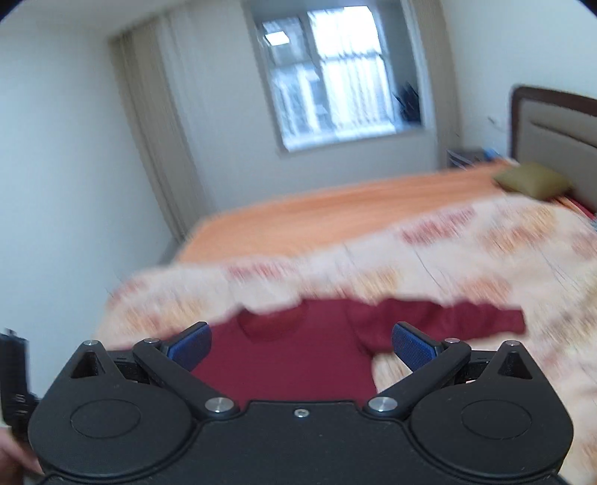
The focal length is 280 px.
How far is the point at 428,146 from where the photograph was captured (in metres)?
2.483

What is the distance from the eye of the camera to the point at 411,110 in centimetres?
252.9

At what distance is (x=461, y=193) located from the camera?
1240 mm

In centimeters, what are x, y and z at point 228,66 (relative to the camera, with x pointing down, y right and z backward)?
(-174.0, -68.3, -205.9)

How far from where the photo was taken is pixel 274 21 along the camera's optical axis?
2.257 metres

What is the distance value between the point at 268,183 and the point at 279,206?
121.9cm

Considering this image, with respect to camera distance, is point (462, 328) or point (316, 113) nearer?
point (462, 328)

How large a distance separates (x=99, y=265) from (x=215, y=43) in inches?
84.45

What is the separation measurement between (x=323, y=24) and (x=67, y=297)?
3.465 m

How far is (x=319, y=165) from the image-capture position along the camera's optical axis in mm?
2603

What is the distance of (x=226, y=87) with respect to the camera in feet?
7.092

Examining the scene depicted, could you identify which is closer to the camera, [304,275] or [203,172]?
[304,275]

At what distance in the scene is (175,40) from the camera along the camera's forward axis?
182.3 cm

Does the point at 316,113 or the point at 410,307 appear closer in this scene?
the point at 410,307

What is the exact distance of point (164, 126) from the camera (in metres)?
2.202

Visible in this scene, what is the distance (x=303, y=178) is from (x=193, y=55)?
5.438ft

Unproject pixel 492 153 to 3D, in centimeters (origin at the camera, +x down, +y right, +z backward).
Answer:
(-80.2, 146.5, -169.2)

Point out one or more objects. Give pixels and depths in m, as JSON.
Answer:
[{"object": "olive-green cushion", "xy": [534, 181], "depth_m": 0.977}]
